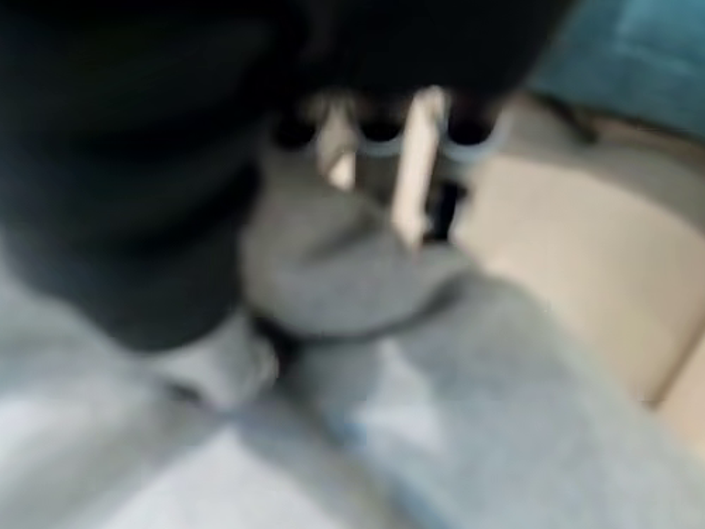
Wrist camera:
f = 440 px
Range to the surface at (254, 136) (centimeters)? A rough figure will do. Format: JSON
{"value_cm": 7}
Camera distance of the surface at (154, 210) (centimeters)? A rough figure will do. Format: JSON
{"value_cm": 6}
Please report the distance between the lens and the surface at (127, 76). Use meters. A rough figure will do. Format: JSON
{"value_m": 0.05}
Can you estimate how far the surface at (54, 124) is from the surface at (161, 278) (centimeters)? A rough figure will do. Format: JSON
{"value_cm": 3}
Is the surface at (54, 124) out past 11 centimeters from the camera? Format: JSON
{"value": false}
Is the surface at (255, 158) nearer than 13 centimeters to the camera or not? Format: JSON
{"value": true}
